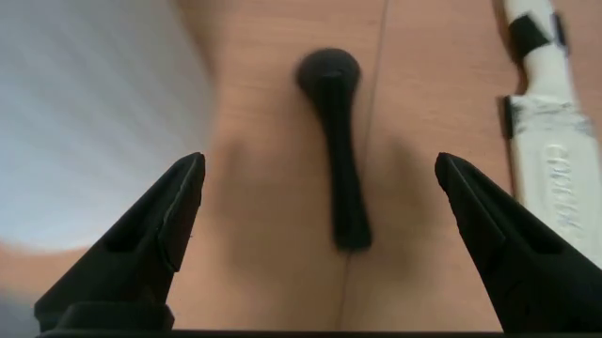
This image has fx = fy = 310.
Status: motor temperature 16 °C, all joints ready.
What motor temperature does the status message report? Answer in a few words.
16 °C

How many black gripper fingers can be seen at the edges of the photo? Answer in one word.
Two

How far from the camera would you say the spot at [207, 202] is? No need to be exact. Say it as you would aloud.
twenty-one centimetres

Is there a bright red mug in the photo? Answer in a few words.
No, there isn't.

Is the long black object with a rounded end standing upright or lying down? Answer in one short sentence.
It is lying down.

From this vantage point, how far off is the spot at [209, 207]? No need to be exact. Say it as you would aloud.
twenty centimetres

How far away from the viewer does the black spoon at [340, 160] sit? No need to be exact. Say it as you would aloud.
eighteen centimetres

